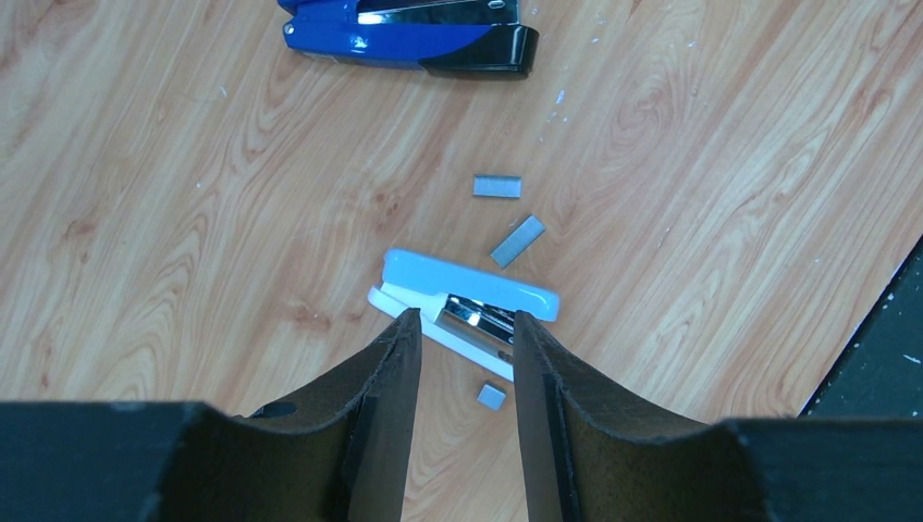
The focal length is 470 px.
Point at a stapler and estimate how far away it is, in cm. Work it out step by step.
Position in the image: (463, 38)
Endpoints: (285, 39), (537, 39)
Size in pixels = 537 - 285 = 252 px
Actual size ≈ 14.6 cm
Distance = focal length · actual size / size in pixels = 470 · 14.6 / 252 = 27.2 cm
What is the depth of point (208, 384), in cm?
32.0
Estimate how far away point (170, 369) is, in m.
0.323
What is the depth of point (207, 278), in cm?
31.6
